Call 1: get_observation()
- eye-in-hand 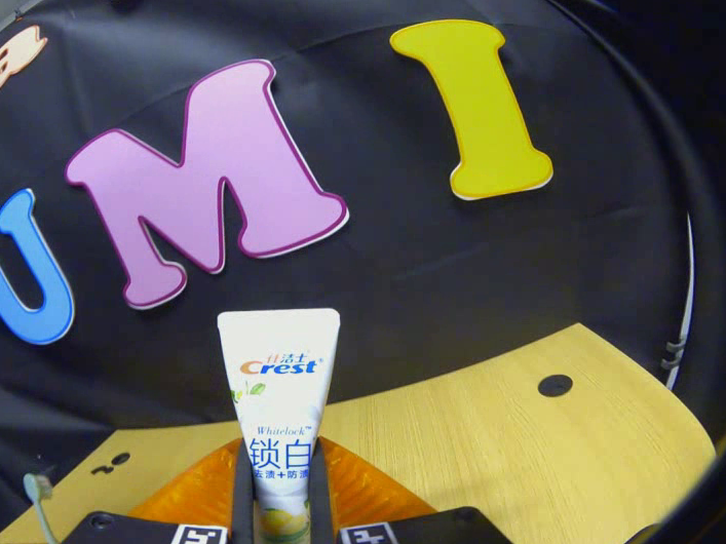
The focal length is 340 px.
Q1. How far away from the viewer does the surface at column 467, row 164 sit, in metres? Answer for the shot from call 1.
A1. Around 0.412 metres.

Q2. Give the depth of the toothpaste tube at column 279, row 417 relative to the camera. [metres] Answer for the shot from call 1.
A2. Around 0.105 metres.

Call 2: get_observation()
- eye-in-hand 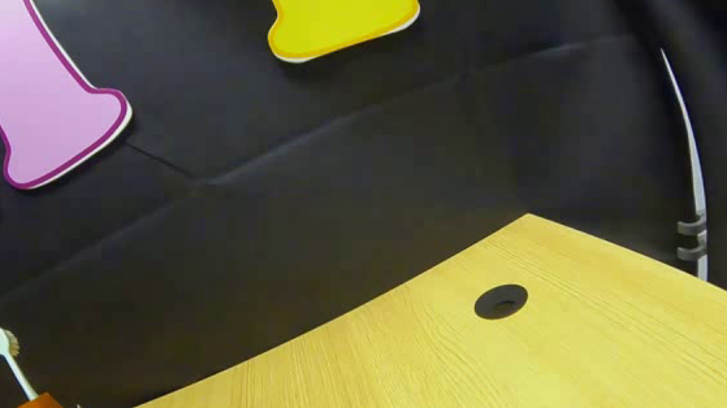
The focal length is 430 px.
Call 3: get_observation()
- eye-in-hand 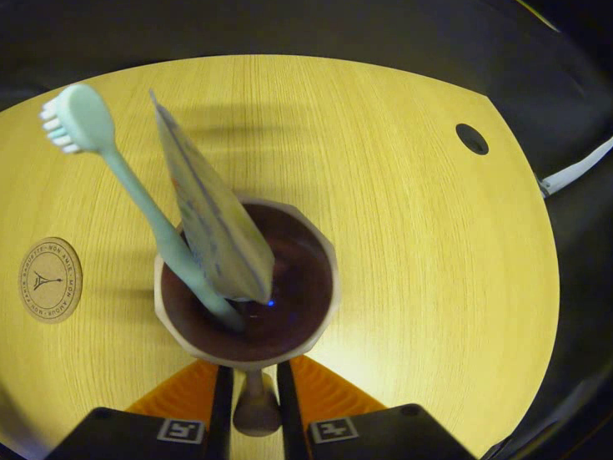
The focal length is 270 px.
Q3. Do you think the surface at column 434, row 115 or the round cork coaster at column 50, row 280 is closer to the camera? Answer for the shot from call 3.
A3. The round cork coaster at column 50, row 280.

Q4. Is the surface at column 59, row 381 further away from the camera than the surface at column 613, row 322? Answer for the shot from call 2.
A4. Yes.

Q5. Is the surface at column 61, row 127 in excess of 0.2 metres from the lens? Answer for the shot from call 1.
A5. Yes.

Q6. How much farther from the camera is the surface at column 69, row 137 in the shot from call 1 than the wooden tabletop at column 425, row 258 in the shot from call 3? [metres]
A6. 0.080 metres.

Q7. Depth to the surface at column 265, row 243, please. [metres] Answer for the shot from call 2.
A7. Around 0.437 metres.

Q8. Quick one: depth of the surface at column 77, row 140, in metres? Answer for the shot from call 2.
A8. Around 0.330 metres.

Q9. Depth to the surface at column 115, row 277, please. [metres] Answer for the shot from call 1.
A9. Around 0.396 metres.

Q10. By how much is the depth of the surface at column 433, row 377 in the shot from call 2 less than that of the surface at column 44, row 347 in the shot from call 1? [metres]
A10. 0.082 metres.

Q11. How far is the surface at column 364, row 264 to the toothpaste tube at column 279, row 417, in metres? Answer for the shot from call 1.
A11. Around 0.356 metres.

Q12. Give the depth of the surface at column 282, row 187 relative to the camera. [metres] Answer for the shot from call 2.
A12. Around 0.423 metres.

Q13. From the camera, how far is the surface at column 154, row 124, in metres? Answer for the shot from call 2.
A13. Around 0.357 metres.

